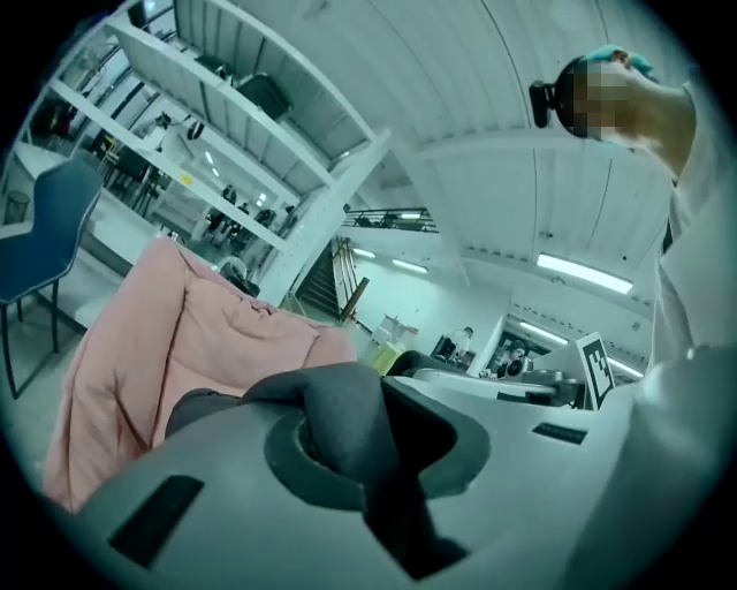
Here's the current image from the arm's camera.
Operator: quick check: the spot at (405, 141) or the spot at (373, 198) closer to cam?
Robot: The spot at (405, 141).
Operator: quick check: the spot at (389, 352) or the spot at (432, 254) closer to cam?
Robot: The spot at (389, 352).
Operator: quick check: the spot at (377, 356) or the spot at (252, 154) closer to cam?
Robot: The spot at (252, 154).
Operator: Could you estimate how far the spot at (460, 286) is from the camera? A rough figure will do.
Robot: 4.0 m.
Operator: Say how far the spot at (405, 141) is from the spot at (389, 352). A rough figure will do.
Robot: 2.3 m.
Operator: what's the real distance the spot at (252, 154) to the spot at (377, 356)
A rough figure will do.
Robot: 2.1 m.
